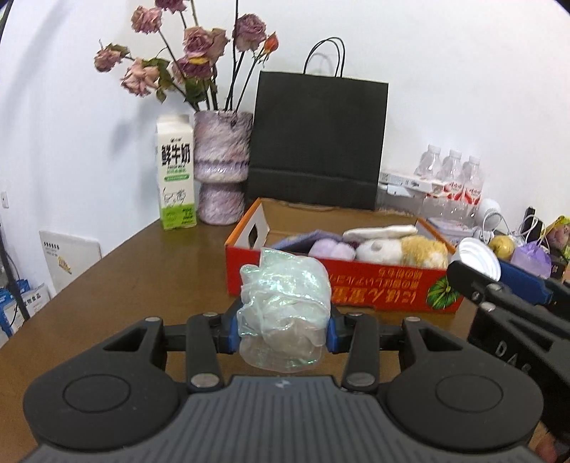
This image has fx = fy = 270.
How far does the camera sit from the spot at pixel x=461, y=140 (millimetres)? 526 mm
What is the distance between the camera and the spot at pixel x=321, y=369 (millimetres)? 226 mm
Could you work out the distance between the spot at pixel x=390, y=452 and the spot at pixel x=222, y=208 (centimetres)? 54.7 cm
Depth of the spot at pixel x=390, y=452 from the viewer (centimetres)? 3.4 cm
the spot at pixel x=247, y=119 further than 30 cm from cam yes
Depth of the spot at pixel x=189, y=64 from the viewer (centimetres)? 36.3 cm
